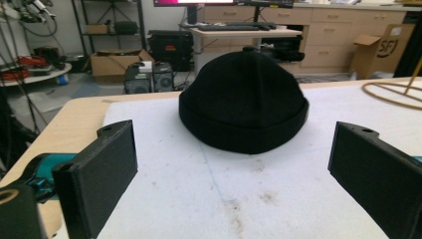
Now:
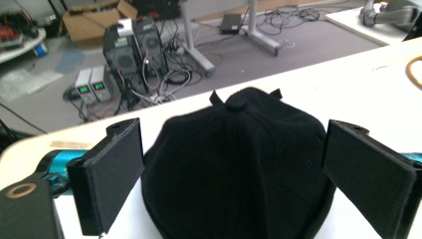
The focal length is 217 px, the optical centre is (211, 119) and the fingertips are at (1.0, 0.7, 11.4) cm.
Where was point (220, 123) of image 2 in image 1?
[239, 55]
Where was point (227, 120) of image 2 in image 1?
[243, 54]
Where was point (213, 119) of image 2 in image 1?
[235, 54]
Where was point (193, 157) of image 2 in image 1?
[220, 73]
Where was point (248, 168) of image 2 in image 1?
[252, 77]
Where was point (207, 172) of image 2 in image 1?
[228, 81]
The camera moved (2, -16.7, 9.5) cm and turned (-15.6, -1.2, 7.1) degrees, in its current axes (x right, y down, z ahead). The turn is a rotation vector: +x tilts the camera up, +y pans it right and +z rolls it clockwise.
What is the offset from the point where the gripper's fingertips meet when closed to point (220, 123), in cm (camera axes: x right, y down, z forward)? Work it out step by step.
In image 1: (239, 55)
Lens distortion: small
Without the rotation = (239, 55) rotated by (15.6, 1.2, -7.1) degrees = (234, -21)
Shift in y = -21 - 123 = -144 px
Pixels from centre = -21 - 119 = -140 px
Depth = (focal length * move down - pixels from centre * move ahead) / shift = (217 * (-16.7) - (-140) * 9.5) / (-144) = (-3623.9 - (-1330)) / (-144) = -2293.9 / (-144) = 15.9 cm
Right of the camera = (x - centre x) * depth / focal length = (220 - 211) * 15.9 / 217 = 0.7 cm
Down from the camera = (y - centre y) * depth / focal length = (123 - 119) * 15.9 / 217 = 0.3 cm
Offset = (right, down, depth) - fingertips = (0.7, 0.3, 15.9) - (1.0, 0.7, 11.4) = (-0.3, -0.4, 4.5) cm
If I closed now, would that point be between the fingertips? no
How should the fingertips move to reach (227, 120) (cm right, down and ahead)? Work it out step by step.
In image 1: (243, 54)
Lens distortion: small
Without the rotation = (243, 54) rotated by (15.6, 1.2, -7.1) degrees = (239, -23)
Shift in y = -23 - 120 = -143 px
Pixels from centre = -23 - 119 = -142 px
Depth = (focal length * move down - pixels from centre * move ahead) / shift = (217 * (-16.7) - (-142) * 9.5) / (-143) = (-3623.9 - (-1349)) / (-143) = -2274.9 / (-143) = 15.9 cm
Right of the camera = (x - centre x) * depth / focal length = (227 - 211) * 15.9 / 217 = 1.2 cm
Down from the camera = (y - centre y) * depth / focal length = (120 - 119) * 15.9 / 217 = 0.1 cm
Offset = (right, down, depth) - fingertips = (1.2, 0.1, 15.9) - (1.0, 0.7, 11.4) = (0.2, -0.6, 4.5) cm
If I closed now, would that point be between the fingertips? no
